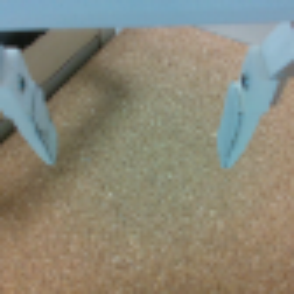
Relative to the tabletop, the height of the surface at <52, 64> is 0.023 m.
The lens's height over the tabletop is 0.326 m.
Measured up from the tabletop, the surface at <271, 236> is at 0.000 m.
